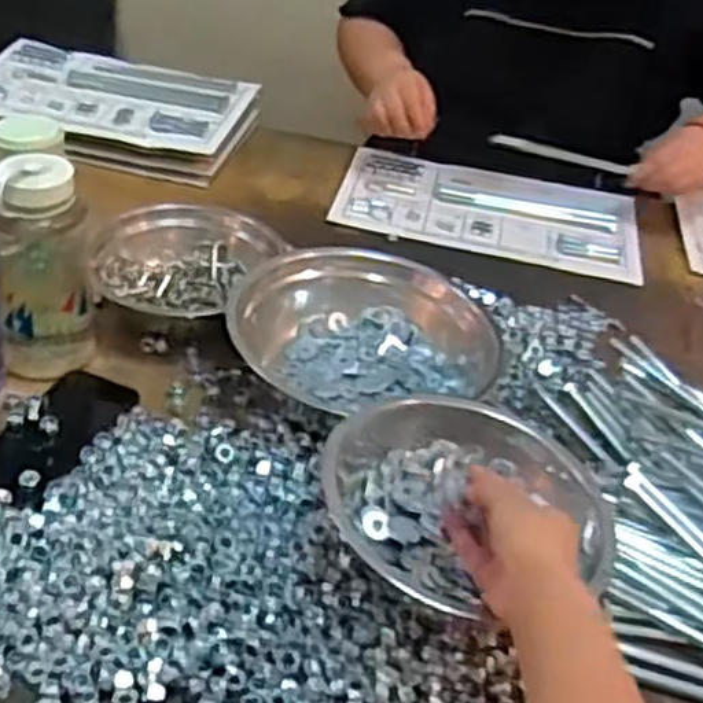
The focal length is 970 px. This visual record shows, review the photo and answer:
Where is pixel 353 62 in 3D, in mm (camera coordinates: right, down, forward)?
(3, -422, 1395)

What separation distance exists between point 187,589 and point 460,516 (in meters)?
0.197

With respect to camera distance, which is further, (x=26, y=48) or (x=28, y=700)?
(x=26, y=48)

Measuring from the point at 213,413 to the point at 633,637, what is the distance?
391 mm

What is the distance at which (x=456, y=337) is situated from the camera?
2.977 feet

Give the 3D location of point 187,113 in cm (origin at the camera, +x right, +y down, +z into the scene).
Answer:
(-22.0, -32.0, 127.5)

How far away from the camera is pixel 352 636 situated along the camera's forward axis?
68.5cm

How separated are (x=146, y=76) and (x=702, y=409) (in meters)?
0.903

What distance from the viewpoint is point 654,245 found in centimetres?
125.1

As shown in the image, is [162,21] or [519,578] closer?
[519,578]

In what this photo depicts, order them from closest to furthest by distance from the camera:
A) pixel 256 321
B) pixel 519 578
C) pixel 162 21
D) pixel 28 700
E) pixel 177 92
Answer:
pixel 519 578
pixel 28 700
pixel 256 321
pixel 177 92
pixel 162 21

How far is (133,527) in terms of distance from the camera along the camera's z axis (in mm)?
722

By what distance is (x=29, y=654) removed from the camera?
65.2cm

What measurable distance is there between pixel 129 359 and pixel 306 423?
0.652 feet

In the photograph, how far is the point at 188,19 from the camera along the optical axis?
2.513 meters

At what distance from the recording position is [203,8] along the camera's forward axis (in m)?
2.501

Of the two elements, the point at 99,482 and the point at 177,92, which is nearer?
the point at 99,482

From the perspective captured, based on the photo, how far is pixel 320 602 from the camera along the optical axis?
69.6 cm

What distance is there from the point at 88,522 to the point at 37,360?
244 mm

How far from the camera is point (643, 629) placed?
770 millimetres

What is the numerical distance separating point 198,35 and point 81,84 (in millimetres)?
1277

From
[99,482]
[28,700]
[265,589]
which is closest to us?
[28,700]

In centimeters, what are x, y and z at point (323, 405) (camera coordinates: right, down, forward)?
(-2.6, 4.8, 87.7)
